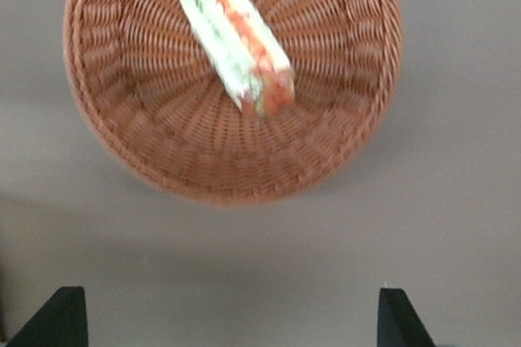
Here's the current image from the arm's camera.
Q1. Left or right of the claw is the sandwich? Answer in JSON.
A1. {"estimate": "left"}

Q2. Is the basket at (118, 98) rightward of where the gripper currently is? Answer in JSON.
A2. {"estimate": false}

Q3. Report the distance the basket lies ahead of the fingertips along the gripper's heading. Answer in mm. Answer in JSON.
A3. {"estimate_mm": 317}

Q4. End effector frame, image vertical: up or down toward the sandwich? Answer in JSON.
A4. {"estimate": "up"}

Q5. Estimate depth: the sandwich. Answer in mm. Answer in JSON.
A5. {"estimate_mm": 380}

